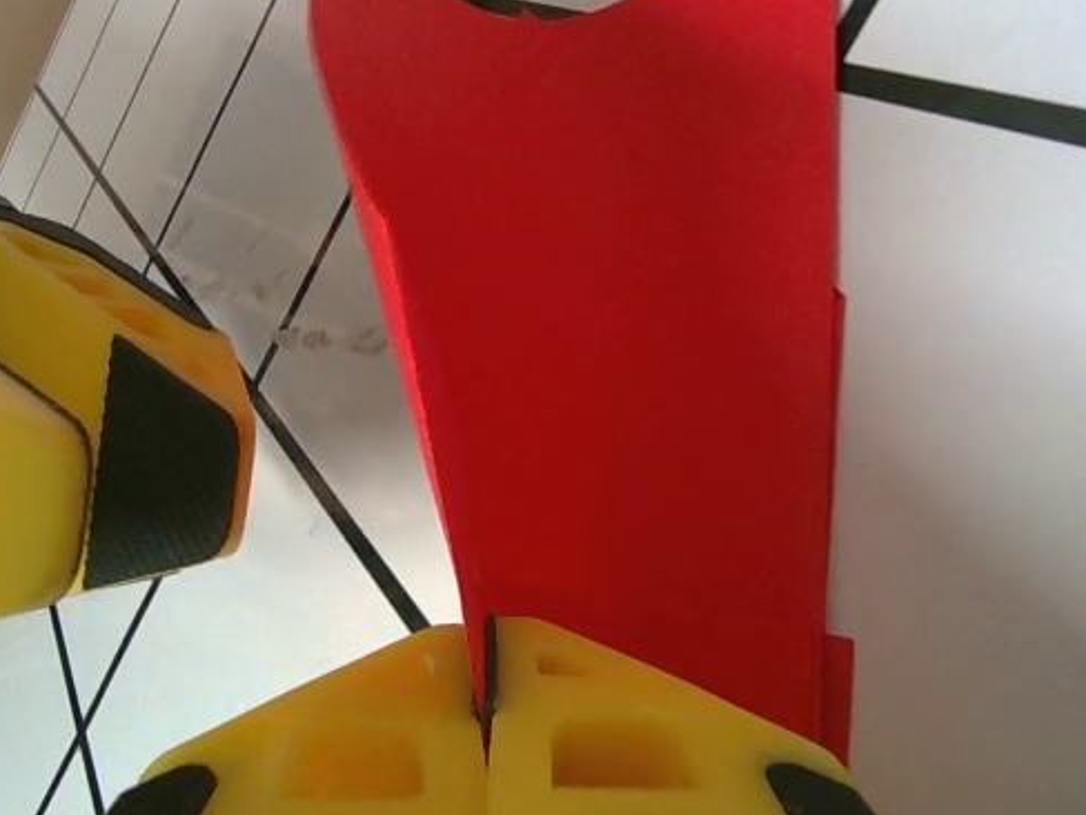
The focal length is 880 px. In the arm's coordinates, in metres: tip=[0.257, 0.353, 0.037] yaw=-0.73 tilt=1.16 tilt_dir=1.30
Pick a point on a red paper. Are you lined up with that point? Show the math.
Red paper: at (595, 194)
Where the gripper would land if lowered vertically: (638, 693)
Error right in the image: about 0.008 m, ignoring height (the point only appears left of the landing spot because of the viewpoint)
Error up in the image: about 0.068 m
Image right, in the arm's axes = (cos(yaw), sin(yaw)) = (cos(-0.73), sin(-0.73)) = (0.745, -0.667)
Image up, in the arm's axes = (-sin(yaw), cos(yaw)) = (0.667, 0.745)
Move = error right * image right + error up * image up = 0.008 * (0.745, -0.667) + 0.068 * (0.667, 0.745) = (0.051, 0.045) m
Target = tip + move = (0.257, 0.353) + (0.051, 0.045) = (0.308, 0.398) m
Length of the move = sqrt(0.051^2 + 0.045^2) = 0.068 m
Lined up (within 0.02 m)? 0.068 >= 0.02, so no
